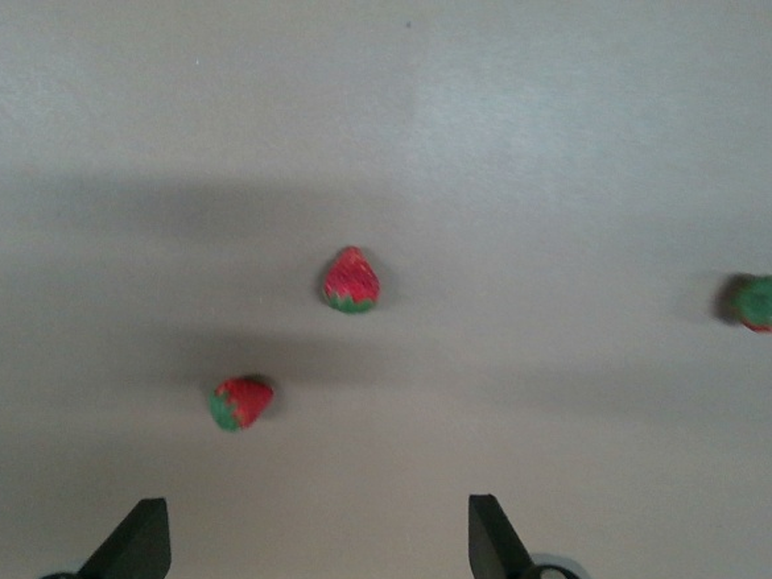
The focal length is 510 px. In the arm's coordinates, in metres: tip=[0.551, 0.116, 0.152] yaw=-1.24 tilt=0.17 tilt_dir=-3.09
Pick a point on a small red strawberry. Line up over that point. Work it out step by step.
Small red strawberry: at (351, 286)
Going straight down, the gripper lands at: (344, 344)
Error right in the picture ~ 0.006 m
Error up in the picture ~ 0.042 m
Picture right, in the arm's axes = (cos(yaw), sin(yaw)) = (cos(-1.24), sin(-1.24)) = (0.325, -0.946)
Picture up, in the arm's axes = (-sin(yaw), cos(yaw)) = (0.946, 0.325)
Move = error right * picture right + error up * picture up = 0.006 * (0.325, -0.946) + 0.042 * (0.946, 0.325) = (0.042, 0.008) m
Goal = tip + move = (0.551, 0.116) + (0.042, 0.008) = (0.593, 0.124) m
Distance to move = sqrt(0.042**2 + 0.008**2) = 0.043 m
Lined up already (within 0.02 m)? 0.043 >= 0.02, so no
